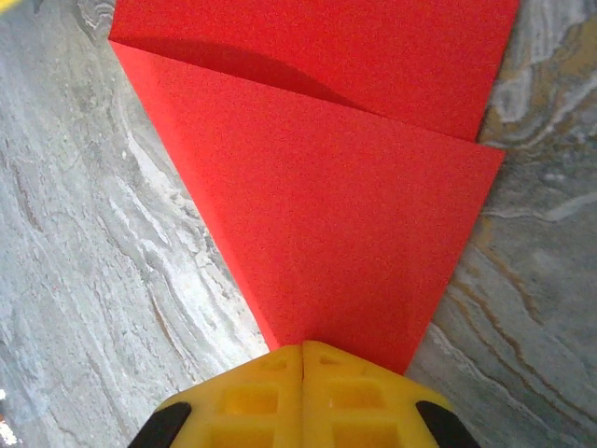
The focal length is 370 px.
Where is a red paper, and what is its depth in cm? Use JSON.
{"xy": [339, 210], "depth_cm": 8.0}
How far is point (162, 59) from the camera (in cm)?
9.5
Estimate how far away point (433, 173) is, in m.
0.070
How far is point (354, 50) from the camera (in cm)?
7.4
